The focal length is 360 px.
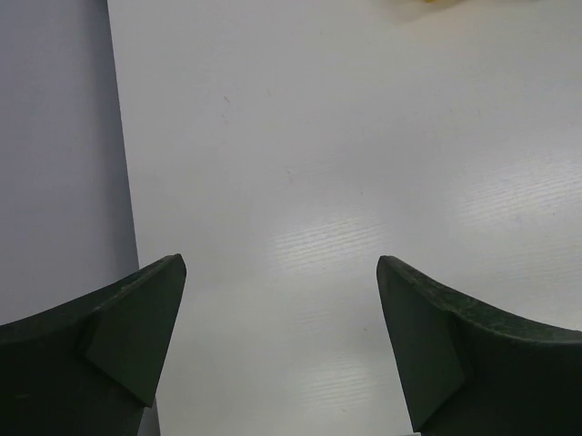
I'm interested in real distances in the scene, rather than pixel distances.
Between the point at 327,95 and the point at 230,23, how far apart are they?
171 millimetres

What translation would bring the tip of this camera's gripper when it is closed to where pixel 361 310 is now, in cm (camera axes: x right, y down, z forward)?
(7.8, 7.6, 22.6)

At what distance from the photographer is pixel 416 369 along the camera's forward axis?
103 mm

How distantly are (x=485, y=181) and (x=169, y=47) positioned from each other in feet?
1.403

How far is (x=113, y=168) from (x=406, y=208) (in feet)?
1.261

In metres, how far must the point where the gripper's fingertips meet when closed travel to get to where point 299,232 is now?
0.252

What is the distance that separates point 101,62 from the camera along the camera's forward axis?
1.634 feet

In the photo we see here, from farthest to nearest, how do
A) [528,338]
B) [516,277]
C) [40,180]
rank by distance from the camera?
[40,180] > [516,277] > [528,338]

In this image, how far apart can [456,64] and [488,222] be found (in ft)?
0.586

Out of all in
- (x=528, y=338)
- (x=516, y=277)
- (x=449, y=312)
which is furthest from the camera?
(x=516, y=277)

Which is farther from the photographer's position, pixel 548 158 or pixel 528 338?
pixel 548 158

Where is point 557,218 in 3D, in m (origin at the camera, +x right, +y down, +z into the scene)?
(0.261, -0.005, 0.347)

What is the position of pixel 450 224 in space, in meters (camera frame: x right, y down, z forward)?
(0.163, 0.002, 0.368)

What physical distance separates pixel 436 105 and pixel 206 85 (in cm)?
28.0

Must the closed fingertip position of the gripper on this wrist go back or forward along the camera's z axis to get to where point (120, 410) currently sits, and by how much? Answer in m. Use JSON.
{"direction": "back", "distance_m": 0.053}

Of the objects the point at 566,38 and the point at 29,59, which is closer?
the point at 566,38

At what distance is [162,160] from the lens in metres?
0.453

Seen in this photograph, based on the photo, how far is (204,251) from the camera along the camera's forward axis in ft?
1.387

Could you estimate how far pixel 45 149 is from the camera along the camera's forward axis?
0.436 meters

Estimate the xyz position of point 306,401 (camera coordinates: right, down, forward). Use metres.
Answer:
(0.013, 0.189, 0.376)

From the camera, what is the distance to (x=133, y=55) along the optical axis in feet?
1.600

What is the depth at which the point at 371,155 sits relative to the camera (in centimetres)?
39.5

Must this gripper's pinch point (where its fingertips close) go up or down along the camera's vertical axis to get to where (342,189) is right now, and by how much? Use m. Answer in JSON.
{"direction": "up", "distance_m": 0.054}

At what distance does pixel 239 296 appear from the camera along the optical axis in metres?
0.406

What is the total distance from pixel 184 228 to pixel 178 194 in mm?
43

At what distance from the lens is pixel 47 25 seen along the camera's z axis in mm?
464
